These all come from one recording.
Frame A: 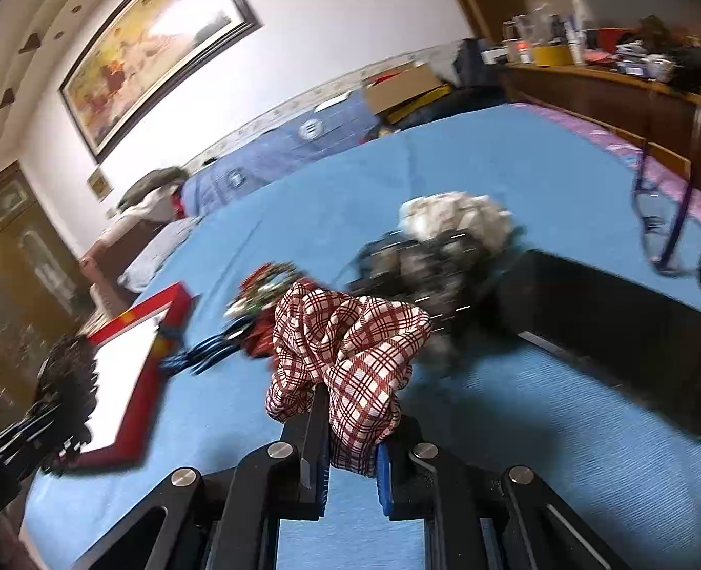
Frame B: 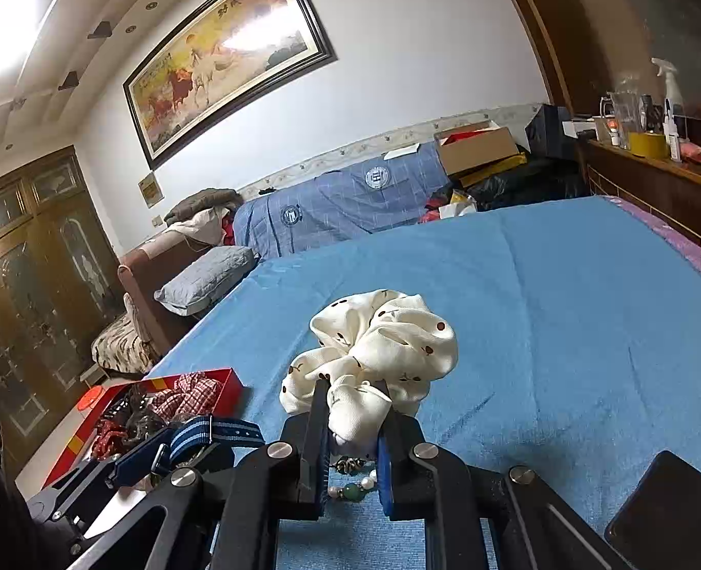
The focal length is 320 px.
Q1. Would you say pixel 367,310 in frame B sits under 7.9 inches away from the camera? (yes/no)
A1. Yes.

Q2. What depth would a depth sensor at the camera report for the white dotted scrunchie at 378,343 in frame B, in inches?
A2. 4.4 inches.

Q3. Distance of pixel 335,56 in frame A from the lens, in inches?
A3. 60.4 inches.

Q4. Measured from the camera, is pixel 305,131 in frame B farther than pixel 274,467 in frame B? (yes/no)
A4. Yes.

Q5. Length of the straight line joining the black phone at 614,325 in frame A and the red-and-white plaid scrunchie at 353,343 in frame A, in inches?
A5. 5.9 inches.

